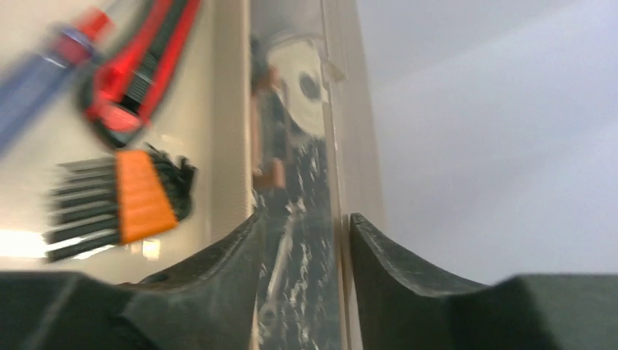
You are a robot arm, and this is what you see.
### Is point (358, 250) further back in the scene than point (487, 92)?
no

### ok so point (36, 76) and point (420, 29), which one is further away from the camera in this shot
point (420, 29)

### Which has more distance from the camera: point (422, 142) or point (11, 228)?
point (422, 142)

